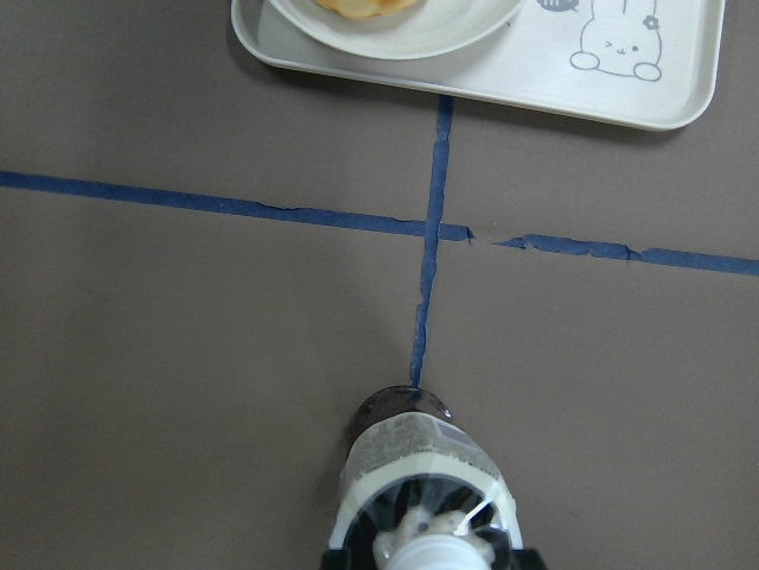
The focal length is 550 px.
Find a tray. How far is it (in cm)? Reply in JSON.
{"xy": [664, 96], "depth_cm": 35.5}
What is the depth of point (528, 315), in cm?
34.8
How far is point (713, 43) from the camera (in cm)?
35.5
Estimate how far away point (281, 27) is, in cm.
35.2
